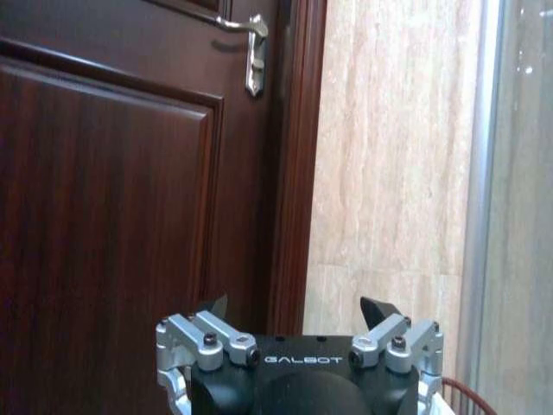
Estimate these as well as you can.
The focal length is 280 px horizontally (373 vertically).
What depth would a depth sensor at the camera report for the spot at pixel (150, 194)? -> 0.606 metres
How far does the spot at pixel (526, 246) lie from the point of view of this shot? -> 0.877 metres
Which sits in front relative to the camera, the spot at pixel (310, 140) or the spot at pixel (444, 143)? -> the spot at pixel (310, 140)
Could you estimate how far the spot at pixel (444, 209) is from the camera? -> 0.760 metres
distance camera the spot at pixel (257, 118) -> 0.683 metres
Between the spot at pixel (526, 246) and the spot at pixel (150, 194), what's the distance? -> 1.080 metres
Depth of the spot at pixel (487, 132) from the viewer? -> 0.775 metres
